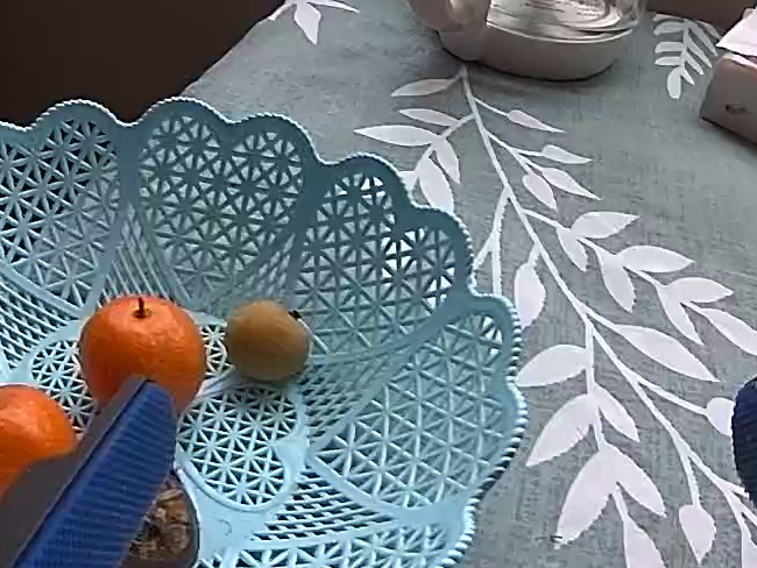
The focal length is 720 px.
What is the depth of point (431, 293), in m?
0.236
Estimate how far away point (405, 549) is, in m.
0.157
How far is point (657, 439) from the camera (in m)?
0.246
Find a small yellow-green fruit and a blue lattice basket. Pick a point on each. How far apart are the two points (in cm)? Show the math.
Small yellow-green fruit: pixel (266, 341), depth ≈ 22.3 cm
Blue lattice basket: pixel (338, 225), depth ≈ 26.2 cm
Difference in the image plane ≈ 4.0 cm
Depth difference = 26.2 - 22.3 = 3.9 cm
Total distance = √(difference in the image plane² + depth difference²) = √(4.0² + 3.9²) = 5.6 cm
